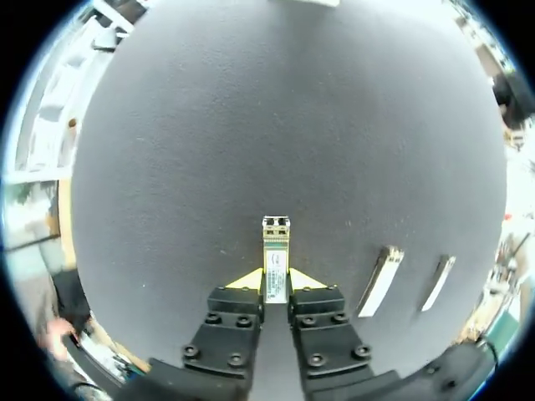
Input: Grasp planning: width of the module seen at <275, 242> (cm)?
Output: ~1.5 cm
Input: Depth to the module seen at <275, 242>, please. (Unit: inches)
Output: ~3.8 in
